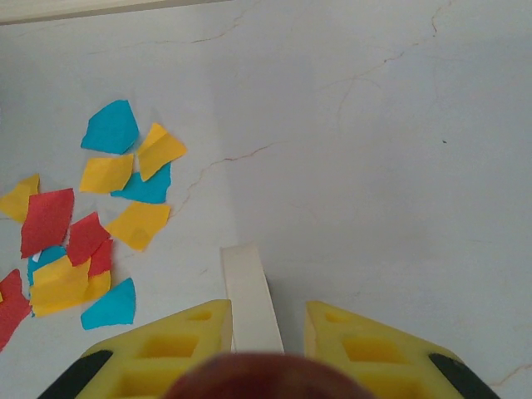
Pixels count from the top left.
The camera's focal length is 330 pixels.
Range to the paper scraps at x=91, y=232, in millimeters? about 300 millimeters
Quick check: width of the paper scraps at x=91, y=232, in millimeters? about 38 millimeters
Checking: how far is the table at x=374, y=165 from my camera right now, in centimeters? about 28.5 centimeters
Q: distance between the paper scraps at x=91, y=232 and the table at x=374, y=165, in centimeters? about 26.3 centimeters
